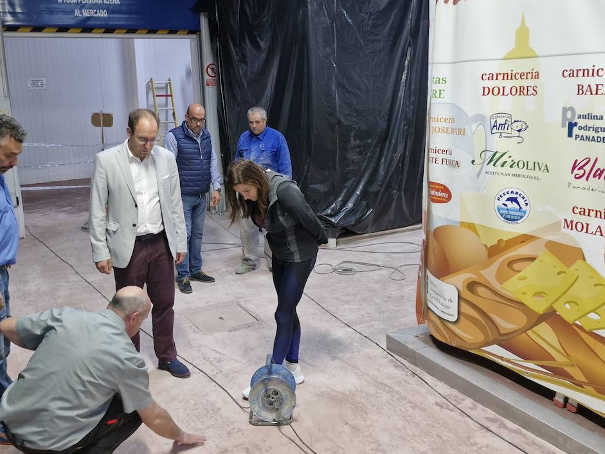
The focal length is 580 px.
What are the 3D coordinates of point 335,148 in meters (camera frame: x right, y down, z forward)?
(0.34, -0.81, 5.93)

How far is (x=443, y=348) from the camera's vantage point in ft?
12.0

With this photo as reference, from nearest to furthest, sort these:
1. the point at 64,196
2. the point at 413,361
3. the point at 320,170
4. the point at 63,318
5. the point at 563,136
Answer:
1. the point at 63,318
2. the point at 563,136
3. the point at 413,361
4. the point at 320,170
5. the point at 64,196

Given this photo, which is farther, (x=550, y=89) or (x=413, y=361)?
(x=413, y=361)

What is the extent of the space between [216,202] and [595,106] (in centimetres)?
321

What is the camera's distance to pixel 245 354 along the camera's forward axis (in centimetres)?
378

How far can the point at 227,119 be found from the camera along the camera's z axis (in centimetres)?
745

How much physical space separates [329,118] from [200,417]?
11.6 feet

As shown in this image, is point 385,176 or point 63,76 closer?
point 385,176

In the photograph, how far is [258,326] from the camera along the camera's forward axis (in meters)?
4.22

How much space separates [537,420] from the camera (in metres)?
2.92

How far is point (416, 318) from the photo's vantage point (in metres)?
4.33

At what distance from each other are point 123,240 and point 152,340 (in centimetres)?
99

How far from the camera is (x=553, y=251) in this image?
2.86 m

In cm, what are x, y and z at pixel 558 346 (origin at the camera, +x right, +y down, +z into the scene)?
(125, 58, 292)

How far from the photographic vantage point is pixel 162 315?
137 inches

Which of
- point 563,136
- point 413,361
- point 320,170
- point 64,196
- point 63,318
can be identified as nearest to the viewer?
point 63,318

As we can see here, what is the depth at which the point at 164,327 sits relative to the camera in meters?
3.49

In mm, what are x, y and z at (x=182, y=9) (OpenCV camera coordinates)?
(-1588, -2872, 7426)

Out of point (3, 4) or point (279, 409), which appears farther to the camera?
point (3, 4)

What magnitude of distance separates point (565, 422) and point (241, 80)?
5227 mm

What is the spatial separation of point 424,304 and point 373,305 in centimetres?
87

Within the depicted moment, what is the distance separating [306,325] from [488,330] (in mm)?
1386
